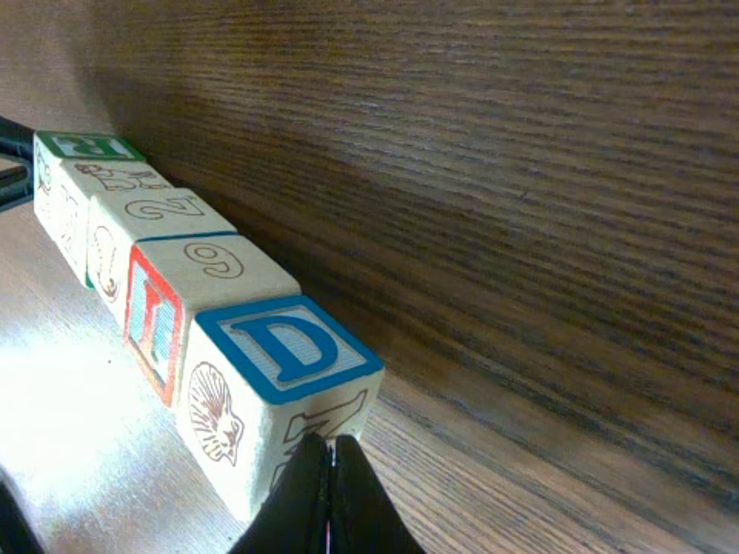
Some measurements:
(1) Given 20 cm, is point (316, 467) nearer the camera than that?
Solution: yes
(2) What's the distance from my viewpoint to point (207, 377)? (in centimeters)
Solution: ~9.7 cm
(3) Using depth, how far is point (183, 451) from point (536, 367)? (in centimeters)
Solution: ~15.2 cm
